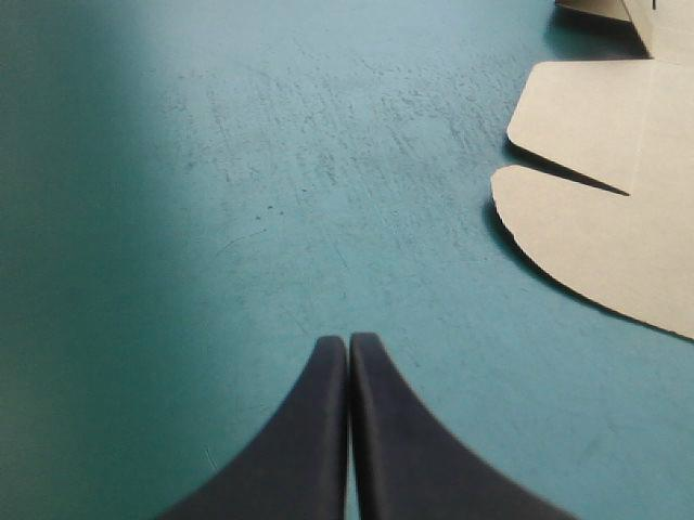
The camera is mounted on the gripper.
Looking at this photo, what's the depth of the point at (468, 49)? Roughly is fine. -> 0.56 m
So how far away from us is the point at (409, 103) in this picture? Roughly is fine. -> 0.49 m
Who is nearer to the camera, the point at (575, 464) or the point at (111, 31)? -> The point at (575, 464)
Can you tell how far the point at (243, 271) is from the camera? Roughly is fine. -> 0.34 m
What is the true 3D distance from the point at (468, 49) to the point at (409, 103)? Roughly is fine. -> 0.13 m
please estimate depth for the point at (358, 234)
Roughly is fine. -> 0.37 m
